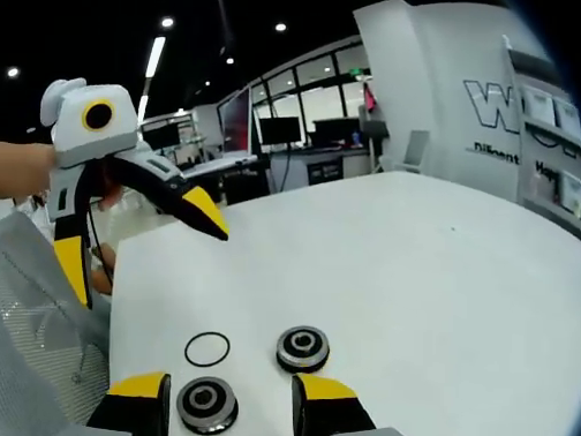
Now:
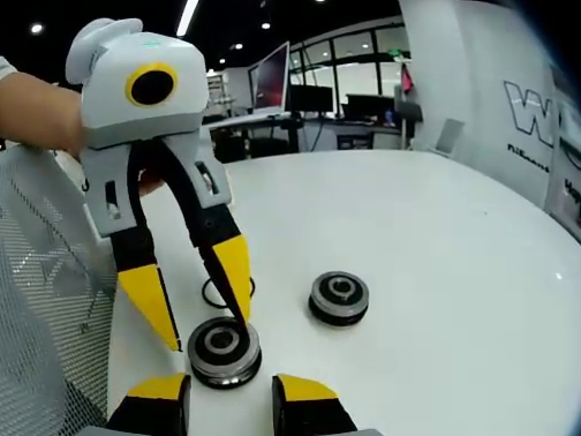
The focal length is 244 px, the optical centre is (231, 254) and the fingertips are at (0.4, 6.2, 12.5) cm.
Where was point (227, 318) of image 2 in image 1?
[206, 378]
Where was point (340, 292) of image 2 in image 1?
[302, 346]
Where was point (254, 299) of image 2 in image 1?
[228, 358]
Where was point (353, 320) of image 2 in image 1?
[317, 367]
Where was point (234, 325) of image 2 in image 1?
[212, 384]
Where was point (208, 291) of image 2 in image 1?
[189, 352]
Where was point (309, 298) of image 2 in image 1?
[276, 353]
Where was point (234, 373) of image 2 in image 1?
[217, 422]
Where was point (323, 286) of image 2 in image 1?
[286, 343]
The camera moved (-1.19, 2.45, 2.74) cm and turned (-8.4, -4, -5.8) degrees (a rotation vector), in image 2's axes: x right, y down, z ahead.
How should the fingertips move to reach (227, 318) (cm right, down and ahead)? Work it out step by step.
Same point in image 1: (206, 378)
Lens distortion: too large to triangulate
Depth ≈ 14.8 cm
Right of the camera = (x - centre x) * depth / focal length = (227 - 231) * 14.8 / 244 = -0.2 cm
Down from the camera = (y - centre y) * depth / focal length = (318 - 254) * 14.8 / 244 = 3.9 cm
From the fingertips = (right, down, depth) - fingertips = (-0.2, 3.9, 14.8) - (0.4, 6.2, 12.5) = (-0.6, -2.3, 2.3) cm
Between the fingers? no
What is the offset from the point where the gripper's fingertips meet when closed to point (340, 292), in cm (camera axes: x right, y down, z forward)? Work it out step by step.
Same point in image 1: (302, 346)
Lens distortion: too large to triangulate
Depth ≈ 15.1 cm
Right of the camera ≈ 7.3 cm
Down from the camera ≈ 2.5 cm
From the fingertips = (right, down, depth) - fingertips = (7.3, 2.5, 15.1) - (0.4, 6.2, 12.5) = (6.9, -3.7, 2.6) cm
Between the fingers? no
